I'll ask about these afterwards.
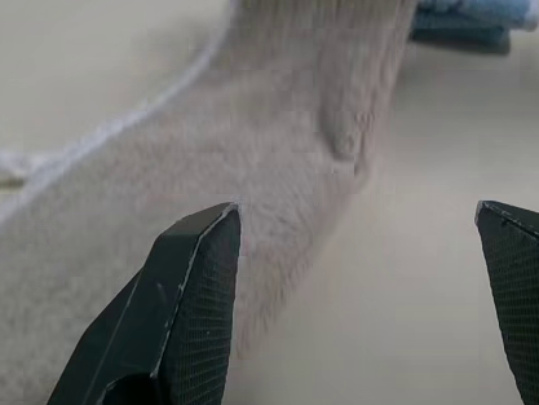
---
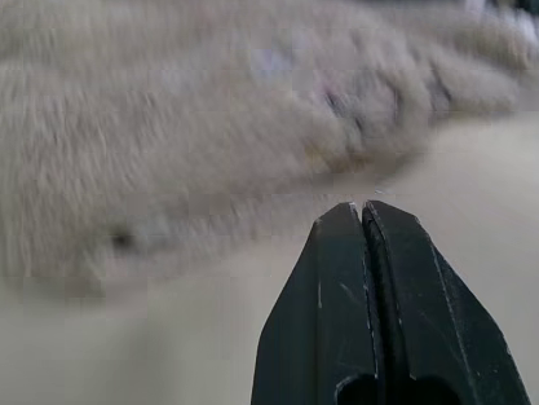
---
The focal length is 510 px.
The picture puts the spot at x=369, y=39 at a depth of one hundred sixty millimetres.
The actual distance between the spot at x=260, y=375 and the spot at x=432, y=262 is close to twenty-nine millimetres.
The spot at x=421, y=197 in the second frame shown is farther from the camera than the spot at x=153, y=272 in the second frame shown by thirty-two millimetres.
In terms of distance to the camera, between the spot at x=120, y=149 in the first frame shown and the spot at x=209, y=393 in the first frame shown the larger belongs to the spot at x=120, y=149 in the first frame shown.
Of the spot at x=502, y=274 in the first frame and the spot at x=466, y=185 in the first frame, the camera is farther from the spot at x=466, y=185 in the first frame.
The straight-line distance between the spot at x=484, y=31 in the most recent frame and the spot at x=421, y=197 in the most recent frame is sixty millimetres.
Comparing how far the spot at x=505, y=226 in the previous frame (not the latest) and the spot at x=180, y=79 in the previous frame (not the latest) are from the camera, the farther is the spot at x=180, y=79 in the previous frame (not the latest).
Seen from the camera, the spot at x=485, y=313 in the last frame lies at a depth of sixty-five millimetres.
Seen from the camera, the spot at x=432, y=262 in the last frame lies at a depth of seventy-two millimetres.
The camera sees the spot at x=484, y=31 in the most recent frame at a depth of one hundred sixty-two millimetres.
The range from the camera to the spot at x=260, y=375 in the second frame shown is sixty-two millimetres.
